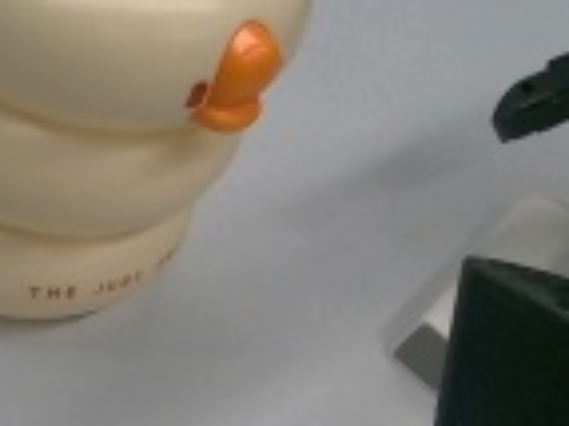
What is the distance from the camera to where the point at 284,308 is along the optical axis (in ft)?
0.862

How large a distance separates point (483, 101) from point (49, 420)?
26.7cm

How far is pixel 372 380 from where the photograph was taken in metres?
0.261

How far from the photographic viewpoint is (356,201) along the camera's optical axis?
316 millimetres

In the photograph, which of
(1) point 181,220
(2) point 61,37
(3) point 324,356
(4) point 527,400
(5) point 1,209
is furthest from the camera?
(3) point 324,356

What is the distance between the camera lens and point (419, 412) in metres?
0.260

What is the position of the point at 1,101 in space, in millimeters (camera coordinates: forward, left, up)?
(161, 54, 22)

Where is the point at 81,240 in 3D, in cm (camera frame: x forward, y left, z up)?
(19.4, 4.6, -0.6)

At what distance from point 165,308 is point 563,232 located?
0.462 ft

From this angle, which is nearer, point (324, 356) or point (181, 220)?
point (181, 220)

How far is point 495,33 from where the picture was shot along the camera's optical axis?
0.460 m

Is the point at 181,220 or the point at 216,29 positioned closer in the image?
the point at 216,29

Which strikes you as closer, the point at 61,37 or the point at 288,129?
the point at 61,37

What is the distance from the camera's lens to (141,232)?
207mm

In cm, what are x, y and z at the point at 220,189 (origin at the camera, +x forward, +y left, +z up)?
(28.7, 2.1, 0.8)

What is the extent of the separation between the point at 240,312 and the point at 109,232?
0.228 ft

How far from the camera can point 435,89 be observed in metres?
0.396

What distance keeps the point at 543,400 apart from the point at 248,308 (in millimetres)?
165

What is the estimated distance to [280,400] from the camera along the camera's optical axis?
0.238m

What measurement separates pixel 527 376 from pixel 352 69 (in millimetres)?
288

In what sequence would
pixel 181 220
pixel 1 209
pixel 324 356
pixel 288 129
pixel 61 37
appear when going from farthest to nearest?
pixel 288 129
pixel 324 356
pixel 181 220
pixel 1 209
pixel 61 37

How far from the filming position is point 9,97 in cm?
16.0

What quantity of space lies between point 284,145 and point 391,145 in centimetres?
5.0
